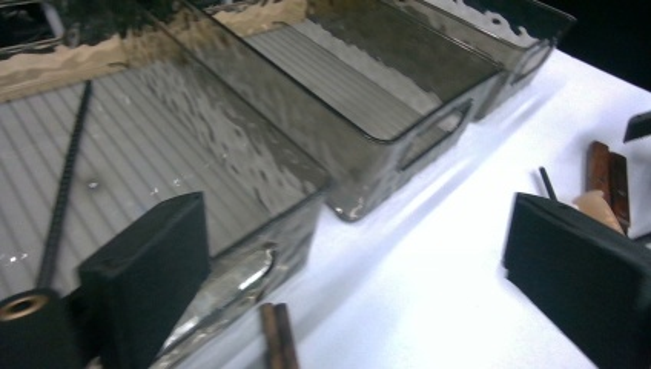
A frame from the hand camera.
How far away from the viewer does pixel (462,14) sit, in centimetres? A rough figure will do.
roughly 43cm
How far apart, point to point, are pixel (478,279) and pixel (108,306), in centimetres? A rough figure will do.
roughly 22cm
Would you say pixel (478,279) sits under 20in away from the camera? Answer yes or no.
yes
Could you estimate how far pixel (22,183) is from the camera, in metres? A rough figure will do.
roughly 0.21m
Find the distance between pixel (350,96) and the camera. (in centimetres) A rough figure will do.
roughly 32cm
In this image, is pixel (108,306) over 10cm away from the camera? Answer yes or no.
no
